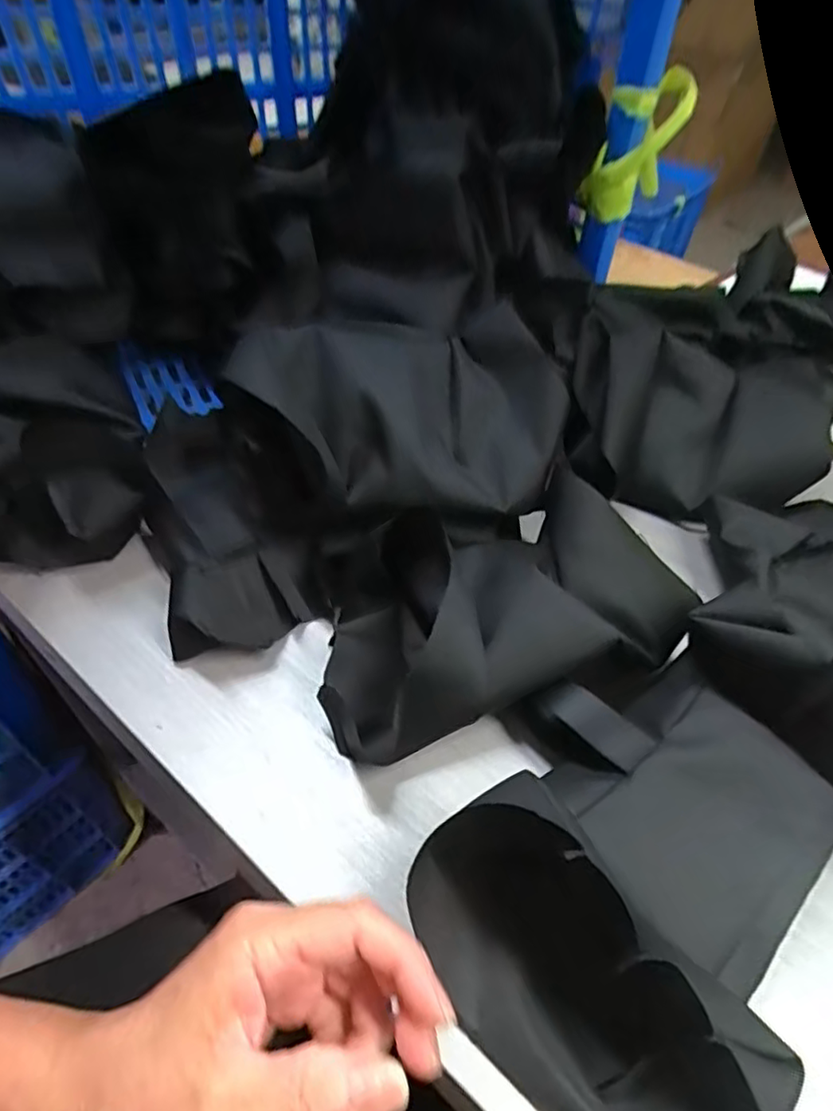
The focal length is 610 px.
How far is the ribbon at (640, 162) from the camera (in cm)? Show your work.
Opposite edges: (673, 66), (619, 222)
Actual span ≈ 14.3 cm
Span in pixels = √((673 − 619)² + (222 − 66)²) = 165 px
Depth = focal length × actual span ÷ span in pixels = 610 × 14.3 ÷ 165 = 52.9 cm
